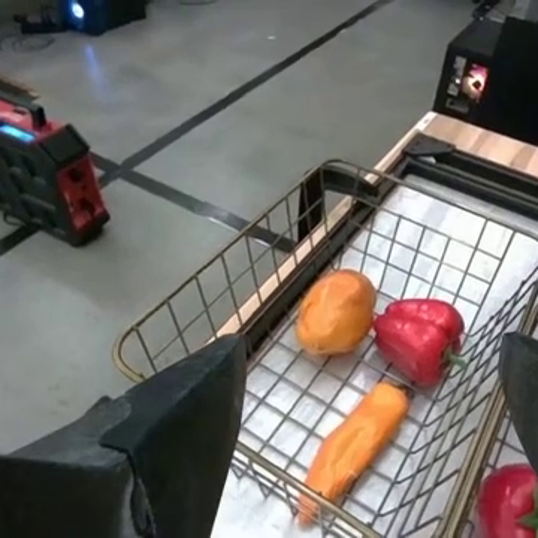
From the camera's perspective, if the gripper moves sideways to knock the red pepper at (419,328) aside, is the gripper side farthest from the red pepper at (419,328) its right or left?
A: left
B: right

A

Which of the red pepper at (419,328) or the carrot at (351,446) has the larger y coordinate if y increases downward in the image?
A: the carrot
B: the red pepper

A

